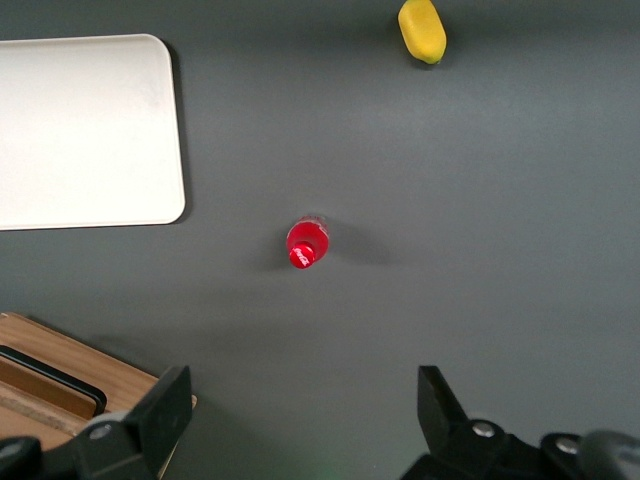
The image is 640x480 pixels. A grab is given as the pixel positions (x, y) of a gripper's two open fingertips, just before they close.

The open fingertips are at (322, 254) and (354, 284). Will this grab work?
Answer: No

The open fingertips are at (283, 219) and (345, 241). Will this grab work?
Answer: No

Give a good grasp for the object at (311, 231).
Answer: [[284, 241], [325, 254]]

